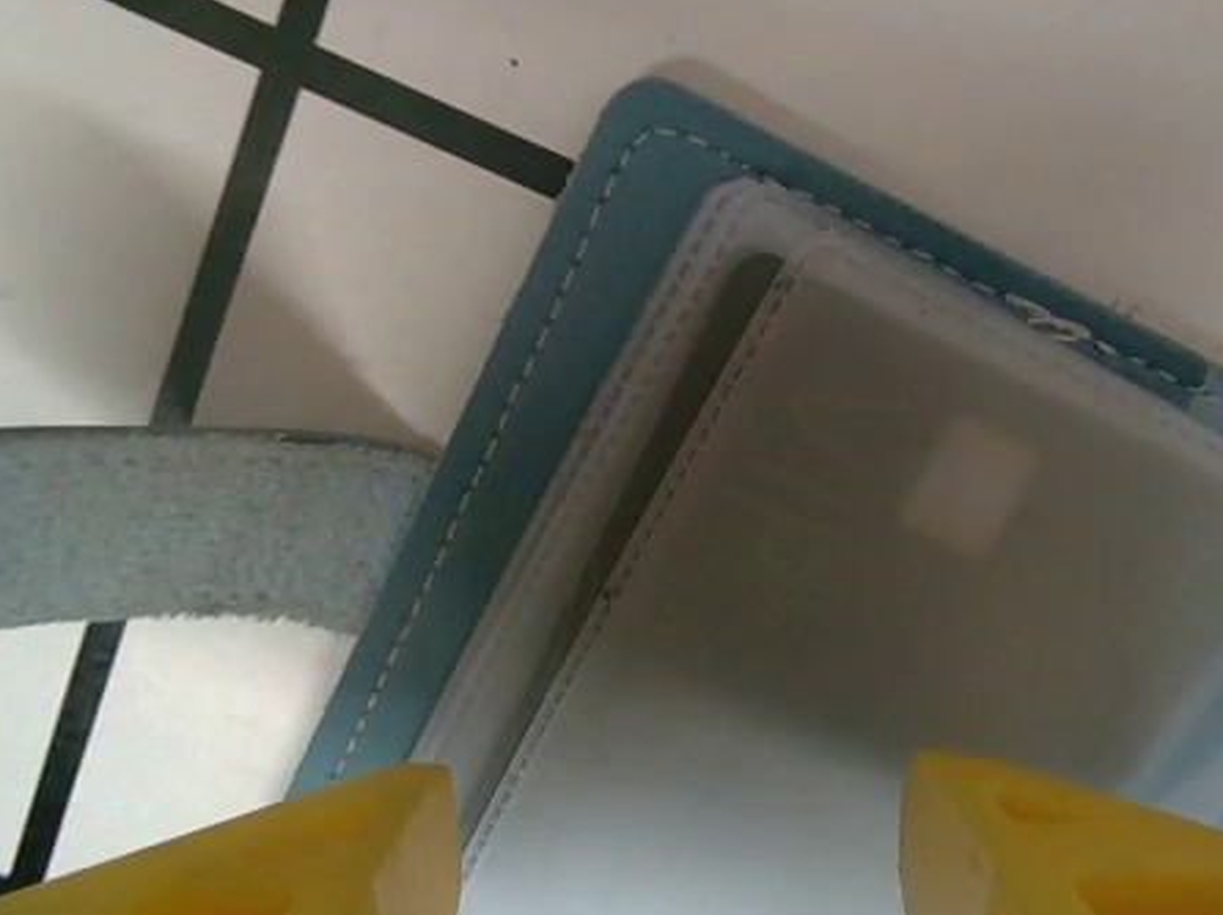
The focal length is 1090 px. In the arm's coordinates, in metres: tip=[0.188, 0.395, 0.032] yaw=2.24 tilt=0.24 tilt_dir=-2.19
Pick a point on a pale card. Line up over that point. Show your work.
Pale card: at (875, 572)
Spot straight below the gripper: (684, 745)
Offset right in the image ≈ 0.018 m
Offset up in the image ≈ 0.018 m
Image right, in the arm's axes = (cos(yaw), sin(yaw)) = (cos(2.24), sin(2.24)) = (-0.620, 0.784)
Image up, in the arm's axes = (-sin(yaw), cos(yaw)) = (-0.784, -0.620)
Move = offset right × image right + offset up × image up = 0.018 × (-0.620, 0.784) + 0.018 × (-0.784, -0.620) = (-0.025, 0.003) m
Target = tip + move = (0.188, 0.395) + (-0.025, 0.003) = (0.163, 0.398) m
Distance to move = √((-0.025)² + 0.003²) = 0.025 m
Lined up before the move (within 0.02 m)? 0.025 ≥ 0.02, so no
